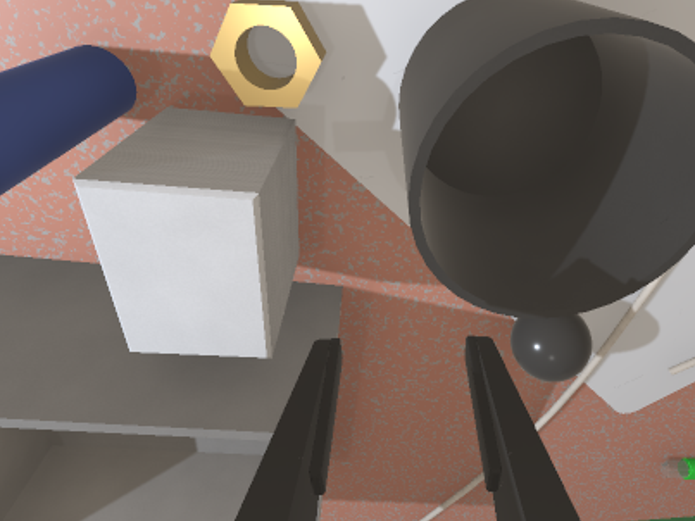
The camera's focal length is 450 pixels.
Along the approach direction, how far must the gripper still advance to reach the cylinder (centimeters)? No need to be exact.
5 cm along the approach axis.
Is the gripper lined up with the nut to within 4 cm? (Y/N)
N.
sideways offset the mug vs gripper
Use centimeters. No need to be exact.
It comes to 7 cm right.
How far forward of the tool tip is the block located at x=197, y=230, along the tool axis (centimeters)? No need to be exact.
Around 4 cm forward.
lateral offset of the point at x=623, y=461 from the gripper fingers (centimeters)? No need to be exact.
17 cm right, approximately.
Would the mug remain out ahead of the end effector after it moves 8 cm forward? (Y/N)
Y.
how far is the ball away from the gripper tips
Use centimeters. No need to be exact.
13 cm from the fingertips.
Find the left/right offset of the cylinder relative to the tips of the gripper. Use centimeters. No need to be exact.
Close to 10 cm left.
